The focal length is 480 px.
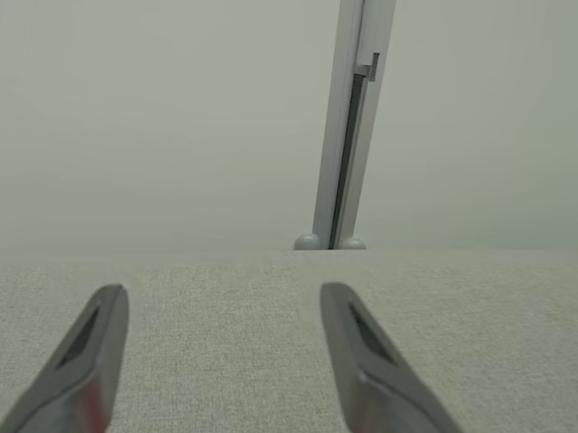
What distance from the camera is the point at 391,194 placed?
74.9cm

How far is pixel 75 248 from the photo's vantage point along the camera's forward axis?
0.707 m

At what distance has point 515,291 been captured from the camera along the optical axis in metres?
0.381

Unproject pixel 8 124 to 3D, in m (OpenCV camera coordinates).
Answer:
(-0.376, -0.125, 0.626)

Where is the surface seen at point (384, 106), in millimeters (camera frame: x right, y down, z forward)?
(130, -150, 695)

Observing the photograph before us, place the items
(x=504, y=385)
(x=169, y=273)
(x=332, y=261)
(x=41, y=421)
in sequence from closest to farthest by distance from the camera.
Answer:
(x=41, y=421), (x=504, y=385), (x=169, y=273), (x=332, y=261)

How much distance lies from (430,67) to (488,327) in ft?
1.489

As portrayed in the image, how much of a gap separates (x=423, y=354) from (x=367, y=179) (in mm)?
465

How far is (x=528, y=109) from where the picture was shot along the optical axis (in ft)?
2.385

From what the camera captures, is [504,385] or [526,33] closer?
[504,385]

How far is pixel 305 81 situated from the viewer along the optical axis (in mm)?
679

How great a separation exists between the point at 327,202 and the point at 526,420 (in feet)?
1.720

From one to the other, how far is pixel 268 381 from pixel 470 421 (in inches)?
4.09

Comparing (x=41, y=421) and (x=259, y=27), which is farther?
(x=259, y=27)

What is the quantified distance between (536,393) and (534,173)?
572mm

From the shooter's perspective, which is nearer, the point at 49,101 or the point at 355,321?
the point at 355,321

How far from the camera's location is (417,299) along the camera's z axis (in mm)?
355

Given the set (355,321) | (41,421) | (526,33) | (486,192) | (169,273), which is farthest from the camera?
(486,192)

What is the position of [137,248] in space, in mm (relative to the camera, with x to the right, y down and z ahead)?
(-228, 48, 716)

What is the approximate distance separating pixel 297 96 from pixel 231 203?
17.9 centimetres

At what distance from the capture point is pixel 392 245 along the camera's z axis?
0.780m

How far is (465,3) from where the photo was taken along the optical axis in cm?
65.9

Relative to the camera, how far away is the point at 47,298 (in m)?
0.322
